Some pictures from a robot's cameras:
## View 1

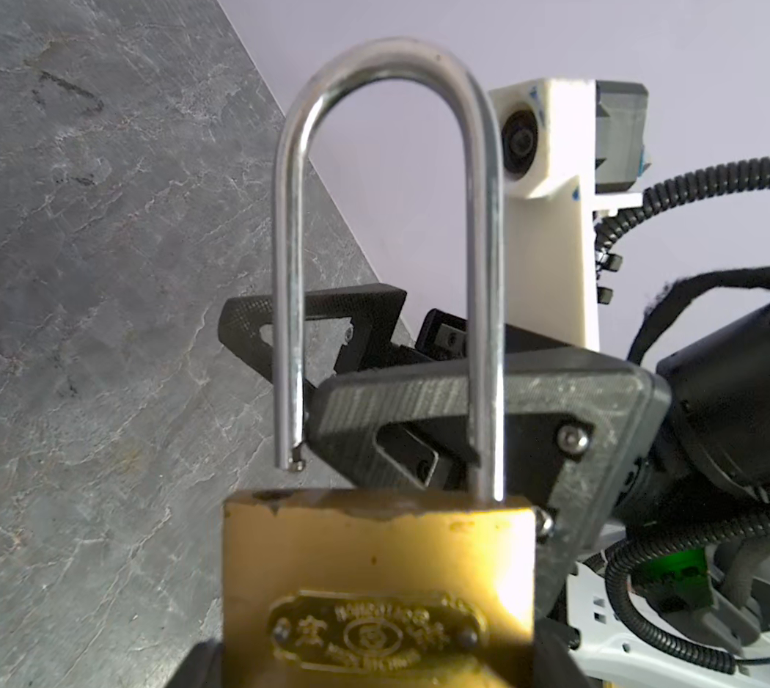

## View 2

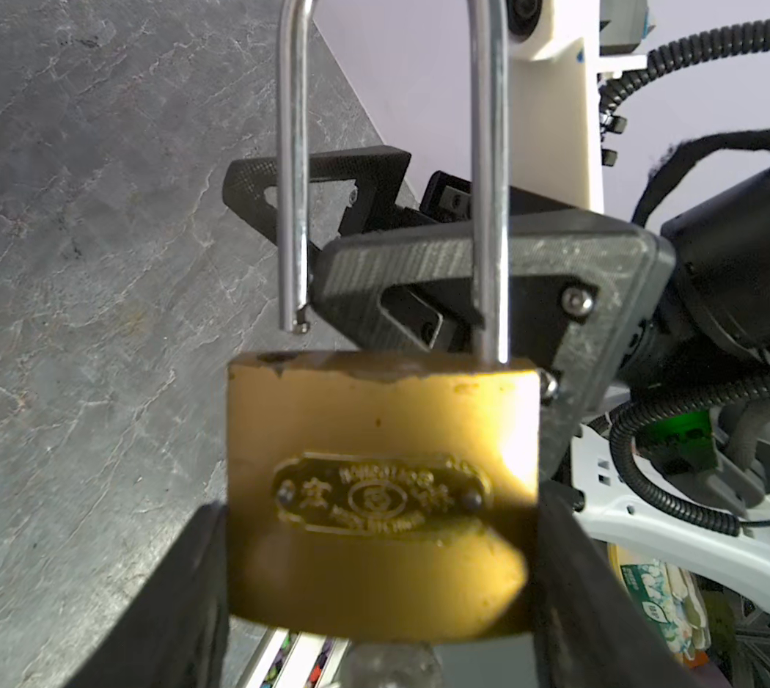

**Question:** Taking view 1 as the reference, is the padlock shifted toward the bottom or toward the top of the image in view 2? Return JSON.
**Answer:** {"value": "toward the top"}

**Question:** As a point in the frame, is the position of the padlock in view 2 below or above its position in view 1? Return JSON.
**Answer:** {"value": "above"}

